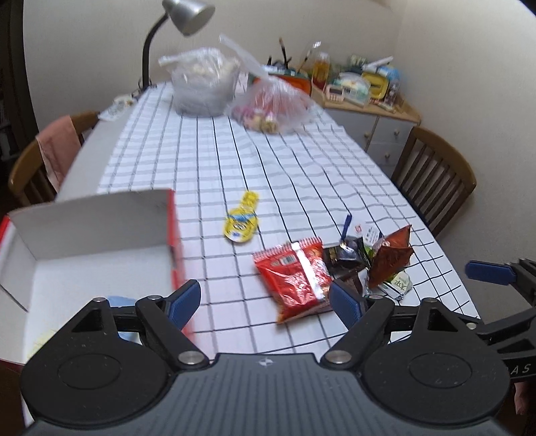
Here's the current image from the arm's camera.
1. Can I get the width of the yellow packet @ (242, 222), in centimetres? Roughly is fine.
5 cm
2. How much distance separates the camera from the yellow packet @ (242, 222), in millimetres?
402 mm
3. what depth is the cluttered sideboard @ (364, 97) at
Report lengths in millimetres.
896 mm
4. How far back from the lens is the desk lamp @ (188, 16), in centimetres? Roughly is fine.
52 cm
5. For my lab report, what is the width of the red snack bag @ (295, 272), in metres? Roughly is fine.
0.08 m
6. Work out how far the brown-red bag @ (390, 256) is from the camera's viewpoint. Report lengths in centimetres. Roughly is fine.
32 cm
